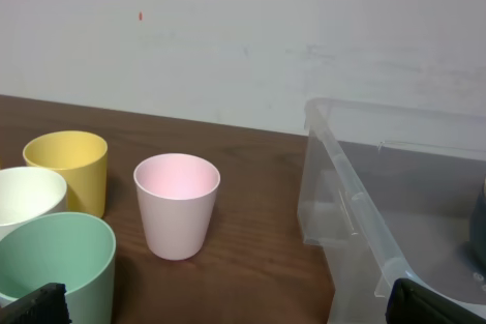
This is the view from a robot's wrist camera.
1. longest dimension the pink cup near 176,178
approximately 0.10 meters
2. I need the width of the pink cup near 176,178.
approximately 0.07 meters
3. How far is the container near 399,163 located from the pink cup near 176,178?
approximately 0.26 meters
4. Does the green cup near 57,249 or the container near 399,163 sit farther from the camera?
the container
